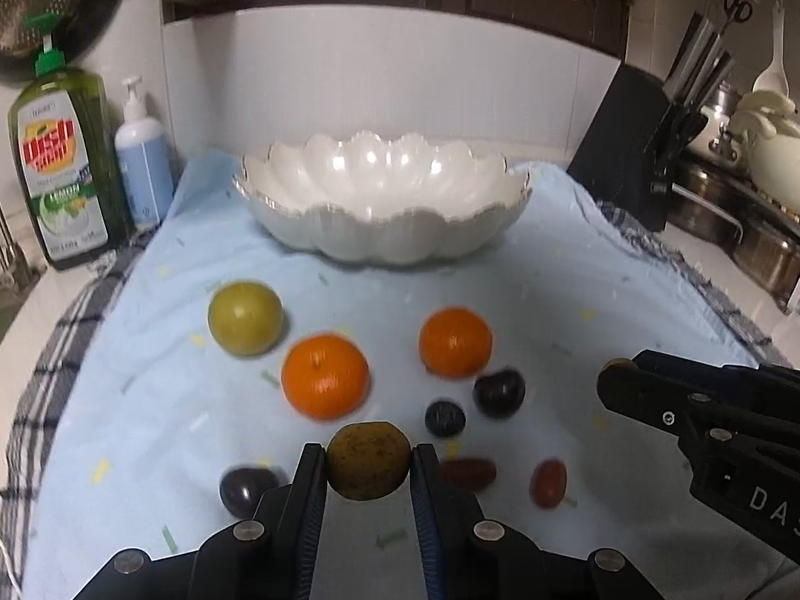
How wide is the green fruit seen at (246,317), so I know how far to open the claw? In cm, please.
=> 4.7 centimetres
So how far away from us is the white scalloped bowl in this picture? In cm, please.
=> 43.7 centimetres
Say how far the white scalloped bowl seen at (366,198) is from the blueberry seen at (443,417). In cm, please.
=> 31.6 centimetres
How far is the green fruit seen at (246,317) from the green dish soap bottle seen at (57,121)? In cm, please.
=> 30.8 centimetres
